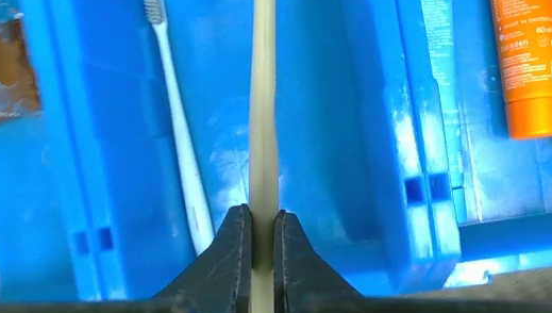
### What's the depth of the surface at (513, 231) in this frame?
0.280 metres

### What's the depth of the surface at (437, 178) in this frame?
0.197 metres

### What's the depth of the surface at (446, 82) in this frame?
0.285 metres

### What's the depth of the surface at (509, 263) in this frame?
0.252 metres

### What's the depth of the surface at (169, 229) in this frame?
0.288 metres

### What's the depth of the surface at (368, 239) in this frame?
0.308 metres

